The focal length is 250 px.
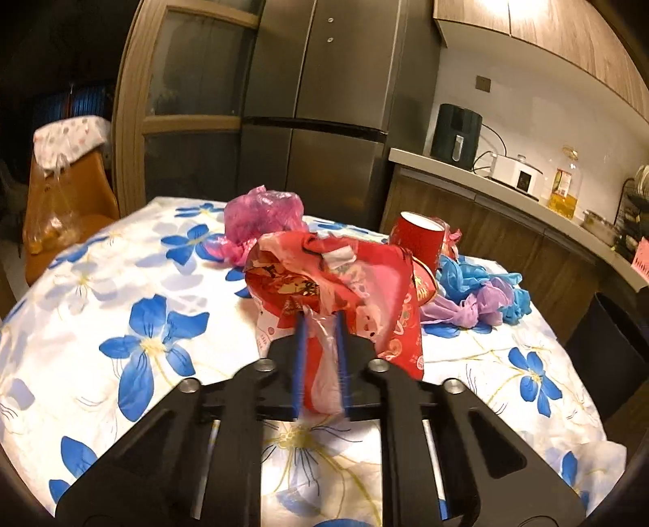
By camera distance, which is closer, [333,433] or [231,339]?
[333,433]

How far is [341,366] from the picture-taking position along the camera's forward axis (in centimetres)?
8.3

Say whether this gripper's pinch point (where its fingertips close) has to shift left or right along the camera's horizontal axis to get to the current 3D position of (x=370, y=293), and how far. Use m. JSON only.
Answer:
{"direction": "right", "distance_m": 0.025}

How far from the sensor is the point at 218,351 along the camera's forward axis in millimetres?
155

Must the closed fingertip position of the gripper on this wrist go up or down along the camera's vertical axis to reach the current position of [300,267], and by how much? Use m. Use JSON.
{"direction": "up", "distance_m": 0.030}

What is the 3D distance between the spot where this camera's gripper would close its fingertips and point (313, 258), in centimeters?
3.5

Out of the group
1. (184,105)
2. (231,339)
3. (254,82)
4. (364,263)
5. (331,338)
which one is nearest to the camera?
(331,338)

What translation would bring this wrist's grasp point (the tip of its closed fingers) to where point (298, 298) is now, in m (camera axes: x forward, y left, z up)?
(0.009, 0.013, 0.012)

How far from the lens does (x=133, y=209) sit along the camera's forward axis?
2.595 feet

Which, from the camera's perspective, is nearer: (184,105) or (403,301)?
(403,301)

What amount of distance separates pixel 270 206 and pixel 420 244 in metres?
0.153

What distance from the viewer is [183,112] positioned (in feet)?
2.705

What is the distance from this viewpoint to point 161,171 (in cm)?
85.6

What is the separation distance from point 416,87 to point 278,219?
0.967 m

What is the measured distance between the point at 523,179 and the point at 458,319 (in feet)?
3.065

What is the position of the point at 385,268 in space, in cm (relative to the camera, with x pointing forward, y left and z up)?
(13.1, -3.5, -0.6)

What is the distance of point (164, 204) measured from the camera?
415 millimetres

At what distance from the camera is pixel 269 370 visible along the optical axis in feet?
0.243

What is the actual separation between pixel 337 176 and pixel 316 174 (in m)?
0.085

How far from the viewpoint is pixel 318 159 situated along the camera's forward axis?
84.9 cm

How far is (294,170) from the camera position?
92.3 cm

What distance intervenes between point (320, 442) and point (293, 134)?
0.964 meters

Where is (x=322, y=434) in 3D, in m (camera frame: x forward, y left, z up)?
(0.118, 0.000, -0.104)

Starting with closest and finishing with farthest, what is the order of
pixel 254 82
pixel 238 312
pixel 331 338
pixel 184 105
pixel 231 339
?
pixel 331 338 → pixel 231 339 → pixel 238 312 → pixel 184 105 → pixel 254 82

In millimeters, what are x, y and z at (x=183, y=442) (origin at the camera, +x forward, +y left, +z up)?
(42, 35, -47)

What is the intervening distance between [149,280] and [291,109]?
874 millimetres

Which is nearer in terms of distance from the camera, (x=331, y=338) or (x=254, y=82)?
(x=331, y=338)
